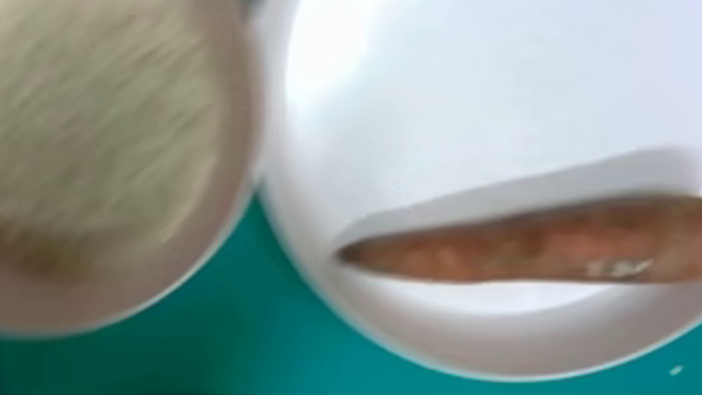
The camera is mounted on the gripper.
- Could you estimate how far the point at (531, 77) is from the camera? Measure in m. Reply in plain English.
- The distance from the camera to the point at (531, 77) is 0.239 metres.
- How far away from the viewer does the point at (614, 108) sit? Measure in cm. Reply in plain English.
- The distance from the camera to the point at (614, 108) is 24.7 centimetres.
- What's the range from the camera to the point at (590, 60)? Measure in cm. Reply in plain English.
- From the viewpoint of this photo, the point at (590, 60) is 24.2 centimetres away.
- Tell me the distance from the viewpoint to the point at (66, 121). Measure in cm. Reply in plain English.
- The point at (66, 121) is at a depth of 19.3 centimetres.
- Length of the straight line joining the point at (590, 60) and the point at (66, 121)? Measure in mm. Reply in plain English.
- A string stretched from the point at (590, 60) to the point at (66, 121) would measure 167 millimetres.
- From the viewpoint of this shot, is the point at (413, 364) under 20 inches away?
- Yes.
